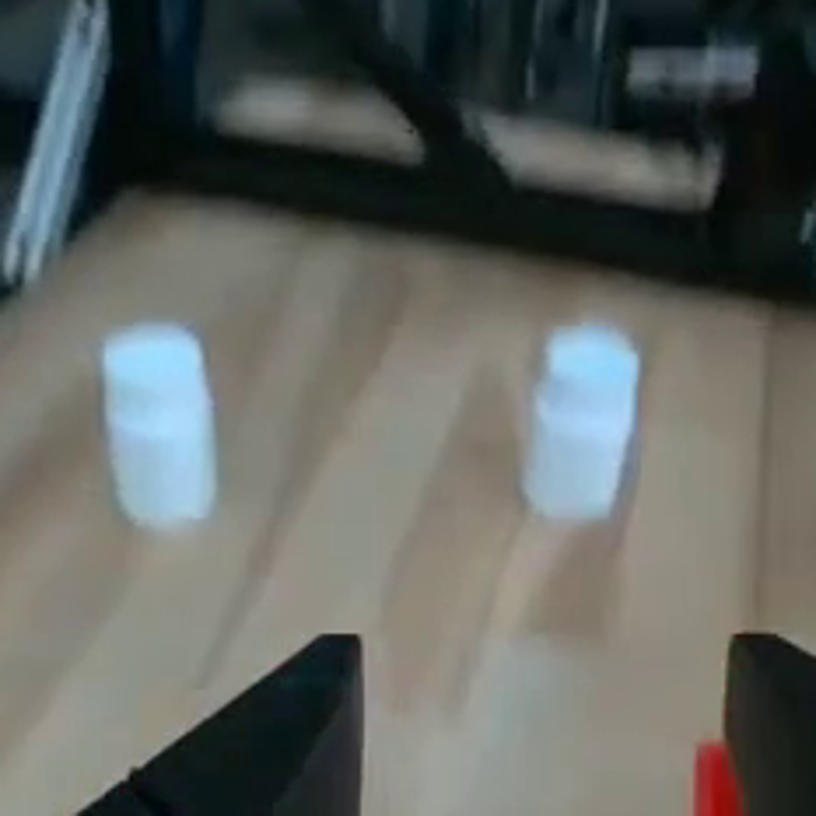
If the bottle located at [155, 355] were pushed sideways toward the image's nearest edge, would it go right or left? Left.
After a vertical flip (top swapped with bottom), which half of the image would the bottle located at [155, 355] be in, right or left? Left.
